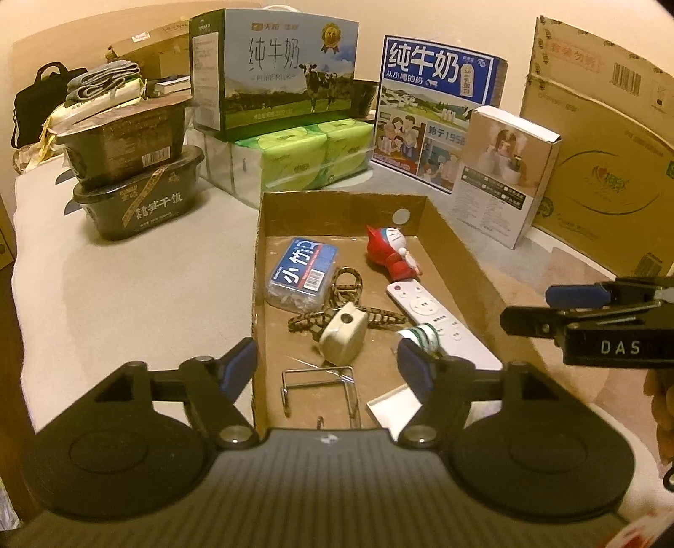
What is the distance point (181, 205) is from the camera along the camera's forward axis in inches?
16.40

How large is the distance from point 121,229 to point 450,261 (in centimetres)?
42.3

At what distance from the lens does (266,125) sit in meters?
0.437

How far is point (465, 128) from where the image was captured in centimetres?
46.5

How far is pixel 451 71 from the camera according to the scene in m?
0.427

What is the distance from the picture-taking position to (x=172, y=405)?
0.206 metres

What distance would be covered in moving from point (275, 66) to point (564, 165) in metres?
0.497

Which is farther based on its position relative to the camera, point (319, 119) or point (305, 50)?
point (319, 119)

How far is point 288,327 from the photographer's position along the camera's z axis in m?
0.276

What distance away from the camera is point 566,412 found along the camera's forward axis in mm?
55

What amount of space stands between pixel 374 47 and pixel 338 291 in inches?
50.27

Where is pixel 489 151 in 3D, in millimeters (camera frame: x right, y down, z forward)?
(232, -165, 390)

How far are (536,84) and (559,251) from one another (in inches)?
11.54

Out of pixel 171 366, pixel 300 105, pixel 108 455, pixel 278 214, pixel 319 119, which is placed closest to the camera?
pixel 108 455

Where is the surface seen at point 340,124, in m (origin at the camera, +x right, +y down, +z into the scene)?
(0.021, -0.251, 0.517)

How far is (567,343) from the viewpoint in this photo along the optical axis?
0.386 feet

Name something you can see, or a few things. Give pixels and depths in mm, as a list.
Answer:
- white plug [343, 339]: 225 mm

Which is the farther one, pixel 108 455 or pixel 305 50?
pixel 305 50
